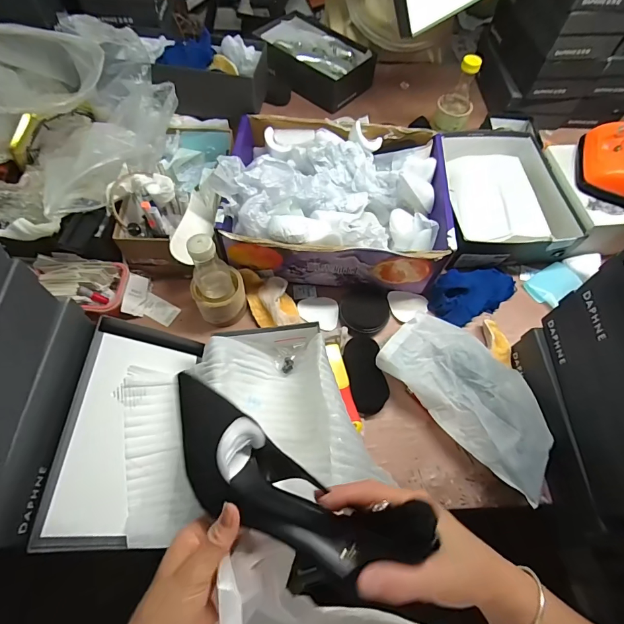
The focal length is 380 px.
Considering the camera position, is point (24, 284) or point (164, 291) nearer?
point (24, 284)

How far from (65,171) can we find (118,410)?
39.5 centimetres

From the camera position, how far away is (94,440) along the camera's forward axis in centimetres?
53.2

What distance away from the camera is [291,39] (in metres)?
1.010

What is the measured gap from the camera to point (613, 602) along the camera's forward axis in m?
0.849

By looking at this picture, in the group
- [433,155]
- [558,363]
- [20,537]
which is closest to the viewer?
[20,537]

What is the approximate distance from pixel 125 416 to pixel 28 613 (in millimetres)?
1281

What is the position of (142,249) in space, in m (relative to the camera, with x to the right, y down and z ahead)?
(-0.314, -0.116, 0.701)

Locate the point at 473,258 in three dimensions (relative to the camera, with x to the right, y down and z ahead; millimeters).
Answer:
(318, -106, 743)

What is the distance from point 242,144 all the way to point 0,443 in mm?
603

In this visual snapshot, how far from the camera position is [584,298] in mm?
526

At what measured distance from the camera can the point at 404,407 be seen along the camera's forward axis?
649 mm

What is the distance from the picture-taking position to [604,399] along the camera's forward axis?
1.619 feet

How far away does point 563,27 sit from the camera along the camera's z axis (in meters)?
0.758

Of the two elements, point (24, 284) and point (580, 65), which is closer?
point (24, 284)

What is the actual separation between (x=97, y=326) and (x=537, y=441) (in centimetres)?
66.9

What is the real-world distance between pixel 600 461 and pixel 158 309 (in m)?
0.733

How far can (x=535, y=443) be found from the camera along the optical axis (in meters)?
0.546

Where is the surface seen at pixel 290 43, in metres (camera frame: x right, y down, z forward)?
(-0.057, -0.707, 0.996)

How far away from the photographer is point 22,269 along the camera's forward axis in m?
0.441

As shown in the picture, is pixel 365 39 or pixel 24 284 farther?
pixel 365 39

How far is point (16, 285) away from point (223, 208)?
0.314m

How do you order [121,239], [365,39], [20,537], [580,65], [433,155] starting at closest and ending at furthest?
[20,537], [121,239], [433,155], [580,65], [365,39]
